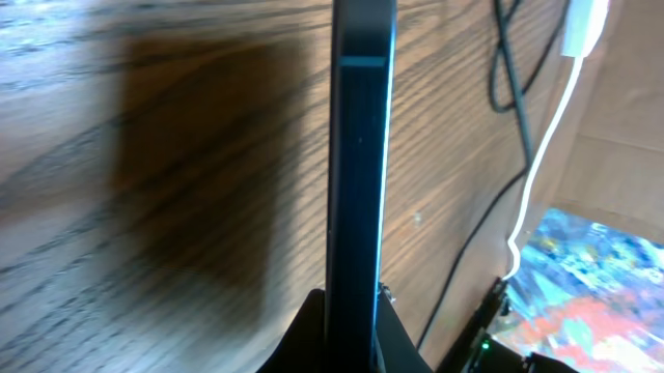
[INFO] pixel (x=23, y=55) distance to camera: 6.7 cm
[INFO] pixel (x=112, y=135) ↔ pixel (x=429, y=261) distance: 26.8 cm
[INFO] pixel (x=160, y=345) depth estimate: 11.6 cm
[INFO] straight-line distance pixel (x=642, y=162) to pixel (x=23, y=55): 100.7 cm
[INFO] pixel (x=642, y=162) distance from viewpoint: 74.0 cm
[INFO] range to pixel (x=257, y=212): 12.8 cm
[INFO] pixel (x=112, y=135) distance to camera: 8.3 cm
